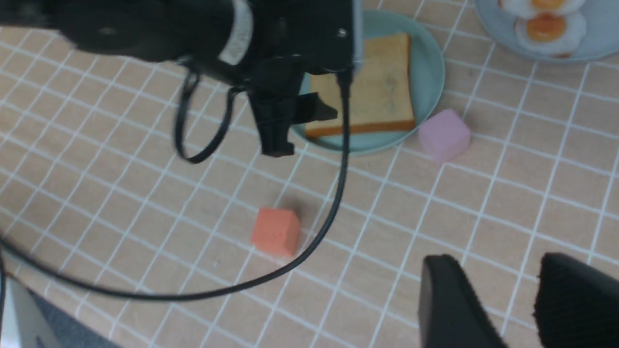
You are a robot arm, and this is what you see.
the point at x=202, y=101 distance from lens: 0.557 meters
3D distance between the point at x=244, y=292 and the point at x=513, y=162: 0.296 meters
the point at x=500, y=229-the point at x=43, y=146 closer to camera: the point at x=500, y=229
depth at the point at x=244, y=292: 0.442 meters
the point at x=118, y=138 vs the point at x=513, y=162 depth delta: 0.136 meters
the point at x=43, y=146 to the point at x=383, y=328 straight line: 0.491 meters
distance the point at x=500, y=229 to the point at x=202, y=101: 0.373 meters
